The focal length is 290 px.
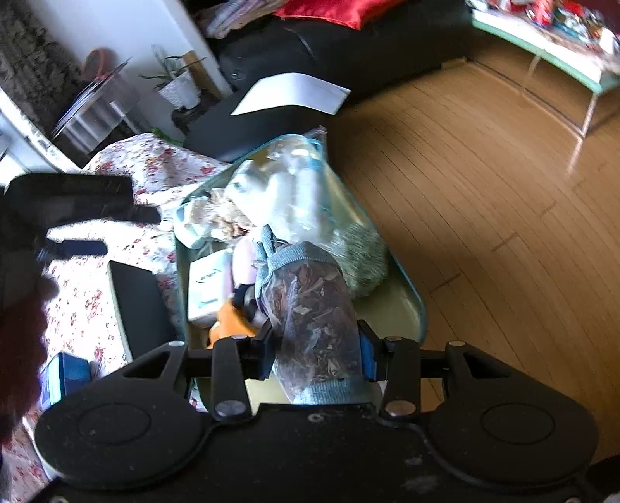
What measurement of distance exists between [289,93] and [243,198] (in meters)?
0.47

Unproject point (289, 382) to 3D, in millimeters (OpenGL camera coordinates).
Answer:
(-12, -54, -115)

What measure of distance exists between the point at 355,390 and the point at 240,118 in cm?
66.0

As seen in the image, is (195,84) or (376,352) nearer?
(376,352)

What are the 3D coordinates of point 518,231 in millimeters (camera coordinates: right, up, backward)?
(482, 60, -569)

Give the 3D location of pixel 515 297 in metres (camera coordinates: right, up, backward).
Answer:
(0.428, -0.089, -0.510)

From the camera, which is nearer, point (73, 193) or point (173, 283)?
point (73, 193)

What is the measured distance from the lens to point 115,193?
0.13 meters

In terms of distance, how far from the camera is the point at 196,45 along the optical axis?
2.637 feet

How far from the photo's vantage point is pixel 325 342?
0.382ft

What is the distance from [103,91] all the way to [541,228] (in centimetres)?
125.9

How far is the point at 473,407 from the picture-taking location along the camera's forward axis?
0.06 metres

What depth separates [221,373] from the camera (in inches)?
2.98

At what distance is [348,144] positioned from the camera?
2.818 feet

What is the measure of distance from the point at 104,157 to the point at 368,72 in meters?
0.83

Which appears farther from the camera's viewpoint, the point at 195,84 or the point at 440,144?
the point at 195,84

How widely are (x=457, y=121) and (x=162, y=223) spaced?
87.6 centimetres

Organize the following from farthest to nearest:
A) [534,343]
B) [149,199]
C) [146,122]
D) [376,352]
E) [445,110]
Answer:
1. [146,122]
2. [445,110]
3. [534,343]
4. [149,199]
5. [376,352]

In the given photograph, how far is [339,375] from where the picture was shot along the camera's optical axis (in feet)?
0.36

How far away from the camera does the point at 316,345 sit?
4.56 inches

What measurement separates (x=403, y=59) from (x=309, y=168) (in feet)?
2.92

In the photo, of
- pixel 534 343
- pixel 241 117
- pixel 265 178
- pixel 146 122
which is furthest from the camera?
pixel 146 122

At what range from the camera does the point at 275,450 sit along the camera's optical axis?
0.159 ft
